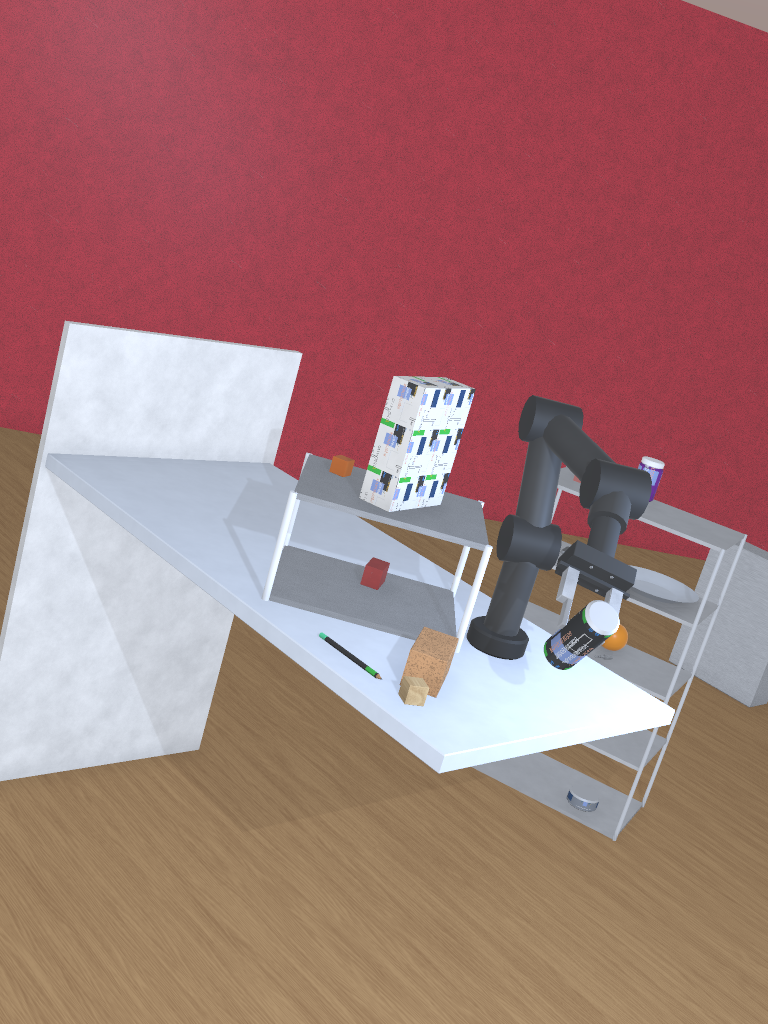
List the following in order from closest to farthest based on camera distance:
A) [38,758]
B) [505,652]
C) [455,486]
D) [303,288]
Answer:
[505,652]
[38,758]
[303,288]
[455,486]

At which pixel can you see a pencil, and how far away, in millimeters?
(350, 656), 1829 millimeters

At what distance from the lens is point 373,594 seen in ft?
6.907

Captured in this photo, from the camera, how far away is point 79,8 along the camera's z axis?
15.284ft

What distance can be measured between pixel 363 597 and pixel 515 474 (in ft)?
12.661

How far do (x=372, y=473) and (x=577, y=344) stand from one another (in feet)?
12.887

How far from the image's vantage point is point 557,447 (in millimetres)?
1957

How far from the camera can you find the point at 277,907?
8.128 ft

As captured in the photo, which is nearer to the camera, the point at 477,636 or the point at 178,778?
the point at 477,636

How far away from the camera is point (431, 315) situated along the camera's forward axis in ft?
17.941

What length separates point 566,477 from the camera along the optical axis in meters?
3.220

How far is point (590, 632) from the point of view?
1641mm

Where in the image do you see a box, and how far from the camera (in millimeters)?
[416,442], 1945 millimeters

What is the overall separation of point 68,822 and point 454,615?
1.028m

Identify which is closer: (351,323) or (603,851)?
(603,851)

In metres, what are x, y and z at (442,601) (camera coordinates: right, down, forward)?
(0.106, 0.162, 2.171)

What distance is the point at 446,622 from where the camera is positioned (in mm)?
2073

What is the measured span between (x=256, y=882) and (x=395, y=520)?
3.365ft

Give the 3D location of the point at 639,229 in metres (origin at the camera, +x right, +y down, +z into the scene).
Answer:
(1.192, -1.318, 5.597)
